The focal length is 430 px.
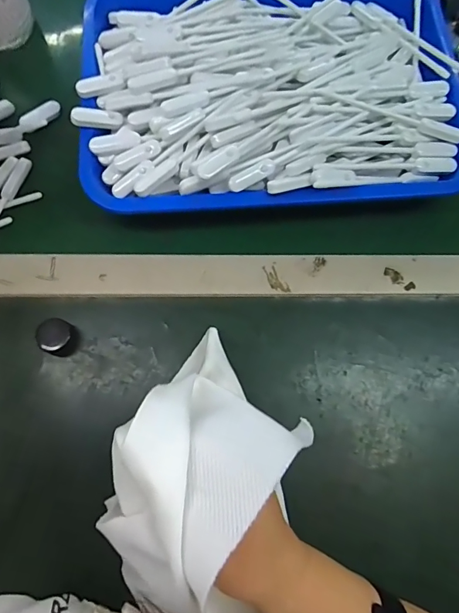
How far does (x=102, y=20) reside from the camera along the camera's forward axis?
1.464ft

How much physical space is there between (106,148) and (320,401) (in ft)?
0.947

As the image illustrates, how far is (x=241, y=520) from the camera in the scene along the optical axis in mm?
234

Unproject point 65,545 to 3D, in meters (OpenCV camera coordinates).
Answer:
(-0.123, 0.180, 0.322)

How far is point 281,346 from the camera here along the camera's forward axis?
0.384m

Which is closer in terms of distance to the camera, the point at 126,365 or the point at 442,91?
the point at 126,365

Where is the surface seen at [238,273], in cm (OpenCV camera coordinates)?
(0.9, -3.1, 39.5)

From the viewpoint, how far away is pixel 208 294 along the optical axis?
0.388 m

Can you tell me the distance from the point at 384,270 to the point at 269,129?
6.51 inches

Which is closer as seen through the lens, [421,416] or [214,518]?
[214,518]

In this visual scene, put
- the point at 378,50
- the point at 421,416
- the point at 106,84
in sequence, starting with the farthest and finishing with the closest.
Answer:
the point at 378,50 > the point at 106,84 > the point at 421,416

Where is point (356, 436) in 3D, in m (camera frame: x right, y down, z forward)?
(0.106, 0.109, 0.356)

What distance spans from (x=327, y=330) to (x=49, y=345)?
0.787 feet

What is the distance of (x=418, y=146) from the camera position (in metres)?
0.398

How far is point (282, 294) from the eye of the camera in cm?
39.1

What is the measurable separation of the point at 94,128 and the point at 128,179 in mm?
58

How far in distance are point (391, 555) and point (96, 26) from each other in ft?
1.846

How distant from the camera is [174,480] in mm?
245

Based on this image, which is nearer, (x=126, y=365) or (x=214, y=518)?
(x=214, y=518)

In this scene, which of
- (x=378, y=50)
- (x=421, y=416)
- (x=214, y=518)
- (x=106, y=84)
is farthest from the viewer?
(x=378, y=50)

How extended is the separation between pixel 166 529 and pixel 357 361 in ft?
0.706

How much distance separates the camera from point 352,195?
38.9cm

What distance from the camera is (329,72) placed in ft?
1.334
